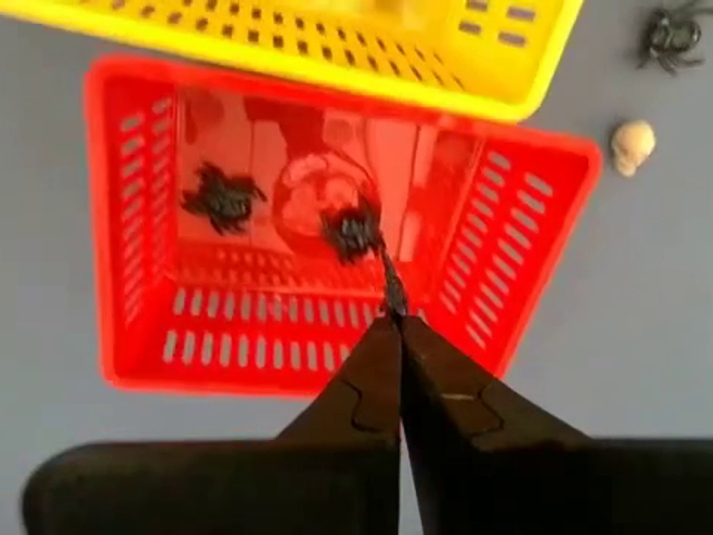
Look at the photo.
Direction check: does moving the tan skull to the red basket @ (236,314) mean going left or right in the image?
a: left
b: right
a: left
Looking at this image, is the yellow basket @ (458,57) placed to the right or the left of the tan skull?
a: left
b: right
a: left
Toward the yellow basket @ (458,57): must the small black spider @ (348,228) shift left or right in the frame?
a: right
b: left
a: right
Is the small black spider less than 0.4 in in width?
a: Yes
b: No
b: No
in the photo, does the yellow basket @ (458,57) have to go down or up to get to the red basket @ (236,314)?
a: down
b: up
a: down
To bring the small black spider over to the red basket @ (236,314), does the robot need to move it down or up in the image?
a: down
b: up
a: down
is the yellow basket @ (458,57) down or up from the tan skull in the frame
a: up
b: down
a: up
